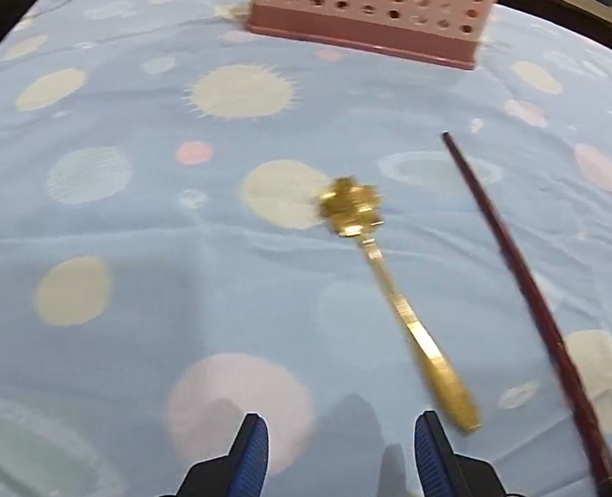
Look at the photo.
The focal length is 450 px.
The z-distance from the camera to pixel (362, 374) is 6.0 in.
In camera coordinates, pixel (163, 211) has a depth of 7.6 in.
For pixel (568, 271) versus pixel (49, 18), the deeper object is pixel (49, 18).
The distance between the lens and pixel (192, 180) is 8.1 in.
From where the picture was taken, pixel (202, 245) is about 7.2 in away.
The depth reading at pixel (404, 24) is 11.8 in.
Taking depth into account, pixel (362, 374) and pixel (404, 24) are 10.4 in apart.
